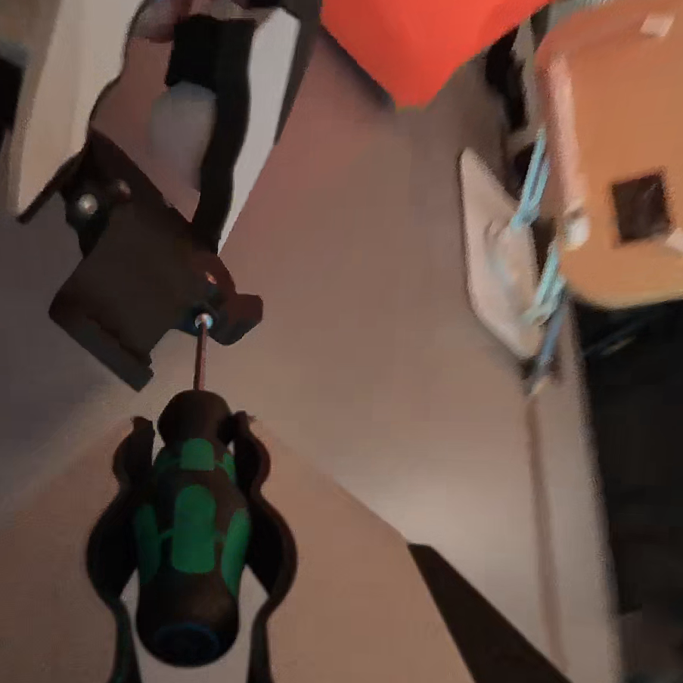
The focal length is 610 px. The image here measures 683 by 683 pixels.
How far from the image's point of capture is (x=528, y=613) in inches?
22.40

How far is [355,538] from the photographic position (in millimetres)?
94

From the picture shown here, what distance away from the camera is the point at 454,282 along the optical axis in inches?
26.91

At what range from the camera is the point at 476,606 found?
8.4 cm

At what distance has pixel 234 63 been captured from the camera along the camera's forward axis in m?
0.24

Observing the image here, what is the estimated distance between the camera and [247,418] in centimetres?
13.6

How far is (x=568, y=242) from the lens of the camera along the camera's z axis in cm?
61.9

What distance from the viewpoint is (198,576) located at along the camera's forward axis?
0.253 feet

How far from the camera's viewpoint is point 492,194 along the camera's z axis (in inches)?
33.17
